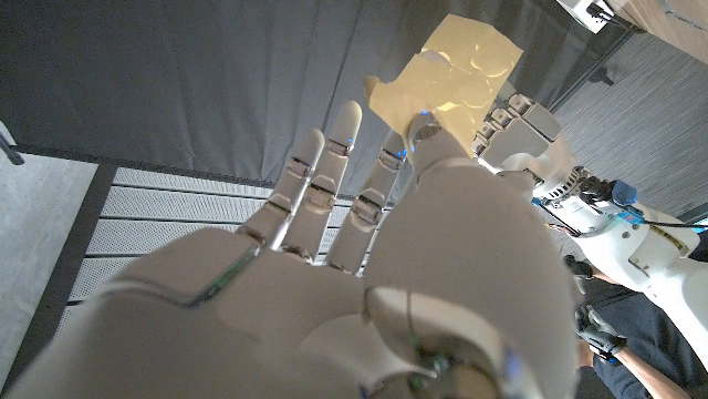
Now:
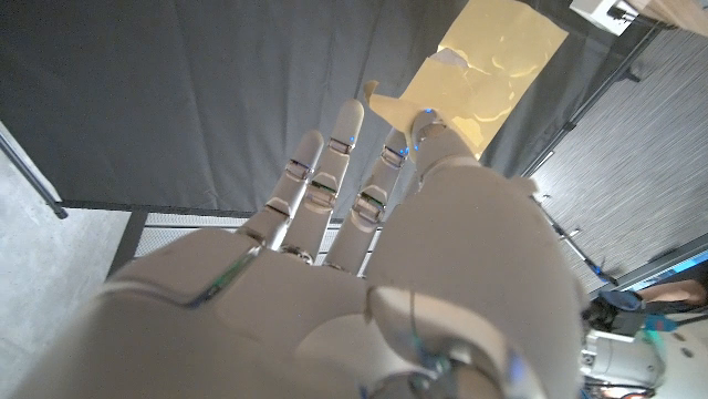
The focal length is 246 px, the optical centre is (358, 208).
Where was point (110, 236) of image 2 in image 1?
[72, 191]
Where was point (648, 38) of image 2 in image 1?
[622, 40]
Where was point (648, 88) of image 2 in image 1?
[620, 91]
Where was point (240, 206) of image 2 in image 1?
[217, 167]
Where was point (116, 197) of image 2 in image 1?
[81, 147]
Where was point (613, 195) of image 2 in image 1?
hidden
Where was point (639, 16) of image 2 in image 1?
[615, 16]
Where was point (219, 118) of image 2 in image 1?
[197, 71]
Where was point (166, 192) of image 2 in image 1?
[137, 146]
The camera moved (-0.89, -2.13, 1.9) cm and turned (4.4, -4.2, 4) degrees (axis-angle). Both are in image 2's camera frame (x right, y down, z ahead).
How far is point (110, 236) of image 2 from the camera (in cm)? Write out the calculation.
In image 1: (72, 191)
Lens distortion: small
Without the rotation = (72, 191) rotated by (-4.4, 4.2, -4) degrees = (111, 228)
Disparity in y = 228 - 236 = -8 px, too small to triangulate
Estimated depth: about 125.6 cm
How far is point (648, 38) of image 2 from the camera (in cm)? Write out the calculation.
In image 1: (622, 40)
Lens distortion: small, but non-square pixels can throw off triangulation
Estimated depth: about 71.5 cm
